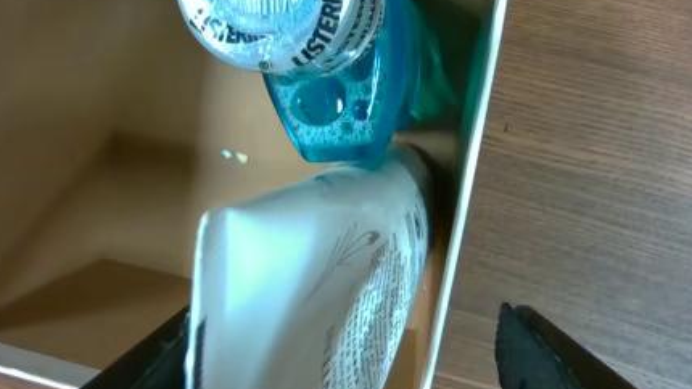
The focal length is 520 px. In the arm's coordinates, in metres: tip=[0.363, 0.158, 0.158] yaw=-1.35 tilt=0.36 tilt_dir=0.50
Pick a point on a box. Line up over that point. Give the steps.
Box: at (94, 114)
Spot straight below the gripper: (379, 288)
Gap right in the image ≈ -0.157 m
Gap up in the image ≈ 0.031 m
Image right, in the arm's axes = (cos(yaw), sin(yaw)) = (cos(-1.35), sin(-1.35)) = (0.219, -0.976)
Image up, in the arm's axes = (-sin(yaw), cos(yaw)) = (0.976, 0.219)
Move = gap right × image right + gap up × image up = -0.157 × (0.219, -0.976) + 0.031 × (0.976, 0.219) = (-0.004, 0.160) m
New position = tip + move = (0.363, 0.158) + (-0.004, 0.160) = (0.359, 0.318) m
Distance to move = √((-0.004)² + 0.160²) = 0.160 m
Lined up before the move (within 0.02 m)? 0.160 ≥ 0.02, so no
